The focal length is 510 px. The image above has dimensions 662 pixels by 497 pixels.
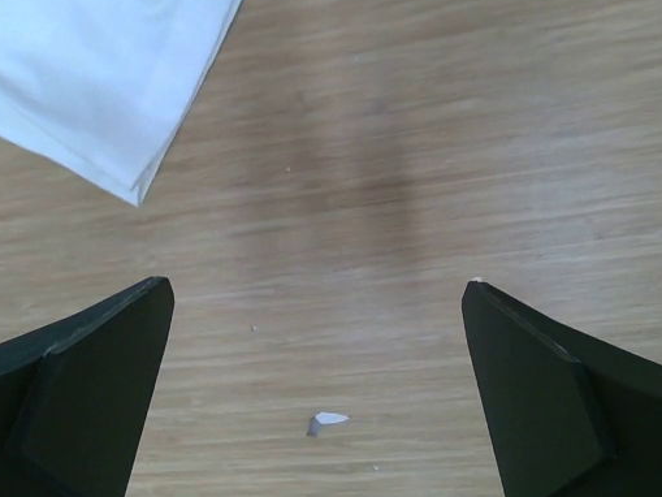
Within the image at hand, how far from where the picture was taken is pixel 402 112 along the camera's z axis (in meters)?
0.225

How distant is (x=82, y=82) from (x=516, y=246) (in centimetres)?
22.0

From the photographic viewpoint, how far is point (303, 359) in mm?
261

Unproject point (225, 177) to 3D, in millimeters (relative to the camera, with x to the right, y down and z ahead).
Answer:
(-51, -34, 244)

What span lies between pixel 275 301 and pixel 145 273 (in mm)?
70

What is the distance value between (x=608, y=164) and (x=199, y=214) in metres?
0.188

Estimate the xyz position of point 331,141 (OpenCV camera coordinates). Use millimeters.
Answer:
(0, -49, 232)

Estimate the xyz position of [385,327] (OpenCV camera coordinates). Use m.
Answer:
(0.027, 0.038, 0.250)

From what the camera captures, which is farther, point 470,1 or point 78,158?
point 78,158

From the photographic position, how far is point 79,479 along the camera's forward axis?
0.096 m

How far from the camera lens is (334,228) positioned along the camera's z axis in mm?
242

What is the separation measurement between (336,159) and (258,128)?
3.9 centimetres

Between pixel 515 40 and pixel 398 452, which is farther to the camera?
pixel 398 452

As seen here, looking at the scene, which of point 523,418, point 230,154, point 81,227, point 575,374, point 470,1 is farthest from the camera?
point 81,227

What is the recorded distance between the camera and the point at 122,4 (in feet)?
0.752

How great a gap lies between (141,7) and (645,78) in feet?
0.732

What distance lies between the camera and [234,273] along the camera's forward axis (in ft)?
0.836

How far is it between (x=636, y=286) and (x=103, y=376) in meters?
0.222

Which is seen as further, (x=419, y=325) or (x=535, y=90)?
(x=419, y=325)

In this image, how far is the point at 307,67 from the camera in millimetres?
226

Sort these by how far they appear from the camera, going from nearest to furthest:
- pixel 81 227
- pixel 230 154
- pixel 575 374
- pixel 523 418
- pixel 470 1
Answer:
pixel 575 374 < pixel 523 418 < pixel 470 1 < pixel 230 154 < pixel 81 227

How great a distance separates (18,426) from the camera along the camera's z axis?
7.6 centimetres

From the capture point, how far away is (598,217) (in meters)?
0.224
